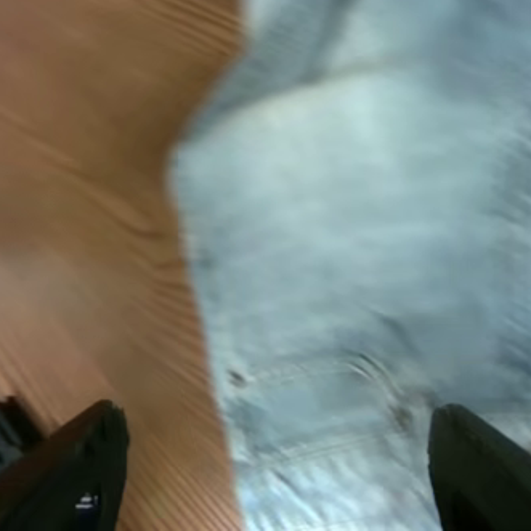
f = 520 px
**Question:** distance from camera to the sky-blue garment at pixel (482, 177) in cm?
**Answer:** 27.8

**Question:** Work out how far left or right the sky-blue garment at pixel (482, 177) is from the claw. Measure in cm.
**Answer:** right 10.9

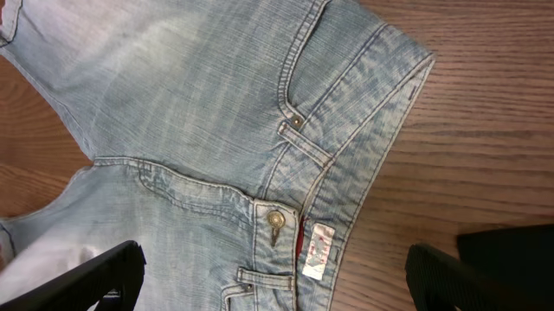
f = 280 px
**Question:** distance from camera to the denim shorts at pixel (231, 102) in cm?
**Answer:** 27.4

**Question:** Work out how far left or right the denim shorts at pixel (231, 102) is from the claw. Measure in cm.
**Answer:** left 4.3

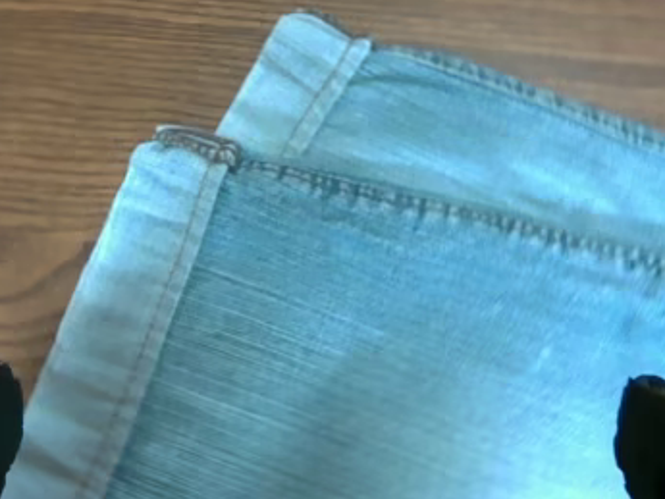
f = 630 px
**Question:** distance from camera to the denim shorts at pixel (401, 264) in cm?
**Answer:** 23.5

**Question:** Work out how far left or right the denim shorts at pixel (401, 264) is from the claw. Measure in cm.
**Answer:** right 3.0

